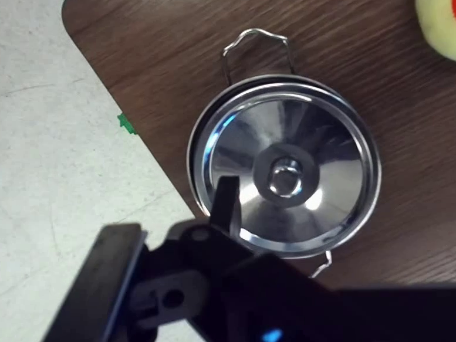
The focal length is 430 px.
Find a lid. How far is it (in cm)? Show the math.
Position in the image: (282, 136)
Edge pixels: (209, 106), (363, 223)
Span in pixels = √((363 - 209)² + (223 - 106)²) = 193 px
True span ≈ 9.9 cm
Depth = focal length × true span / span in pixels = 430 × 9.9 / 193 = 22.1 cm
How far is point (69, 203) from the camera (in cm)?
105.0
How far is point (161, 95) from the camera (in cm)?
25.0
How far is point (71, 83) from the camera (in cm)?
95.7
